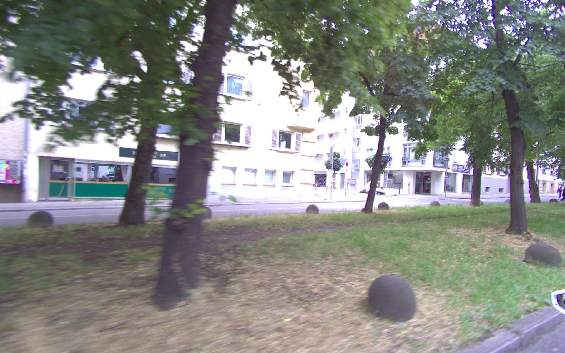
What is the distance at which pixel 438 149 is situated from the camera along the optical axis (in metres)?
25.1

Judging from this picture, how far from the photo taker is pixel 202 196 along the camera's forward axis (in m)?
2.94

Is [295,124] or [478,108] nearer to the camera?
[478,108]

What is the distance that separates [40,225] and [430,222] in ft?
31.5

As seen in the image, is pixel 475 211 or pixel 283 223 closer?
pixel 283 223

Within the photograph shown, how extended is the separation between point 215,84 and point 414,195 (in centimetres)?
2621

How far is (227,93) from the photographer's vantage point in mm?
2832

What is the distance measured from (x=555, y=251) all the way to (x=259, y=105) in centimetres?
557

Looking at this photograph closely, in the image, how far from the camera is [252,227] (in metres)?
6.89

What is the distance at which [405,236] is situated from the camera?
6.38 m

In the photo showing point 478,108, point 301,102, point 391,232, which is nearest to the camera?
point 301,102

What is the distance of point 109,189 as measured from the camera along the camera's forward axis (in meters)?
15.4

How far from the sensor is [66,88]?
415cm

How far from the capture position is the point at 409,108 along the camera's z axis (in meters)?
7.50

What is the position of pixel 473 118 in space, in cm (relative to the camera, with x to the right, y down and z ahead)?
(720, -220, 1105)

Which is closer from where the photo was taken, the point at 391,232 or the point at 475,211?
the point at 391,232

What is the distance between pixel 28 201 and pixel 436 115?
1887 cm

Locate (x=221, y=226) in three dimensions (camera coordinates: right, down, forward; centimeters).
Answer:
(-151, 109, 689)

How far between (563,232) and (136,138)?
32.4ft

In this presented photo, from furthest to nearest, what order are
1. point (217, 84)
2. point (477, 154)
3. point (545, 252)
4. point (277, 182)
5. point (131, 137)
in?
point (277, 182) → point (477, 154) → point (545, 252) → point (131, 137) → point (217, 84)

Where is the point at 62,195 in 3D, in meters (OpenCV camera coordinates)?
(-11.29, 0.82, 14.71)

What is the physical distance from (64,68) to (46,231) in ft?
14.6

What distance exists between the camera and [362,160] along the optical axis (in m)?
36.6
